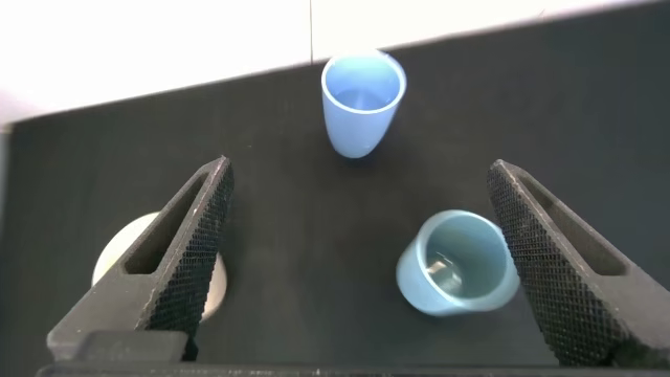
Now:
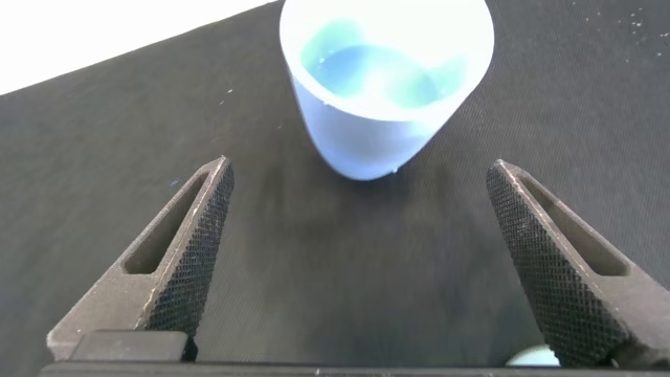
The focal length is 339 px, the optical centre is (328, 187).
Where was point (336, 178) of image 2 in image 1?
[337, 155]
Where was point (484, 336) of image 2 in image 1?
[402, 240]
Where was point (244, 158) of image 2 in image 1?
[290, 139]
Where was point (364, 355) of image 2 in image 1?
[338, 240]
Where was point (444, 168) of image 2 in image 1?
[396, 157]
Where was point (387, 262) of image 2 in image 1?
[358, 199]
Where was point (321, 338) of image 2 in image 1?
[318, 230]
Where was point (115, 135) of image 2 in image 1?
[222, 119]
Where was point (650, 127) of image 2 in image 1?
[515, 153]
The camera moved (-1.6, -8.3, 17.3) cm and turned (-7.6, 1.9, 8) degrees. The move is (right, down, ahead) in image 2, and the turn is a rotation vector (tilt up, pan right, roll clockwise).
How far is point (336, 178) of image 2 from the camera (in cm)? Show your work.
Same point in image 1: (337, 155)
Lens distortion: small
With the camera's turn undone = (337, 155) rotated by (7.6, -1.9, -8) degrees = (318, 109)
Parallax in y = 109 - 178 = -69 px
Pixels from centre = 109 - 187 = -78 px
Depth = (focal length * move down - pixels from centre * move ahead) / parallax = (339 * (-8.3) - (-78) * 17.3) / (-69) = (-2813.7 - (-1349.4)) / (-69) = -1464.3 / (-69) = 21.2 cm
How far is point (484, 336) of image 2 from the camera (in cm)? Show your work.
Same point in image 1: (402, 240)
Lens distortion: small
With the camera's turn undone = (402, 240) rotated by (7.6, -1.9, -8) degrees = (393, 185)
Parallax in y = 185 - 336 = -151 px
Pixels from centre = 185 - 187 = -2 px
Depth = (focal length * move down - pixels from centre * move ahead) / parallax = (339 * (-8.3) - (-2) * 17.3) / (-151) = (-2813.7 - (-34.6)) / (-151) = -2779.1 / (-151) = 18.4 cm
